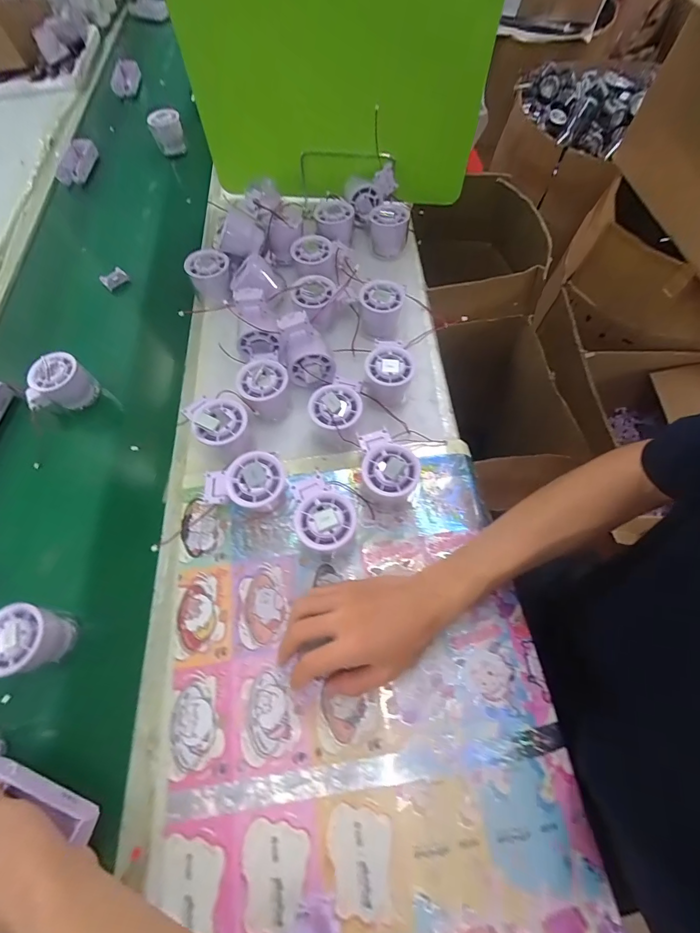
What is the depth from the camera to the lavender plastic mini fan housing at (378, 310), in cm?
51.4
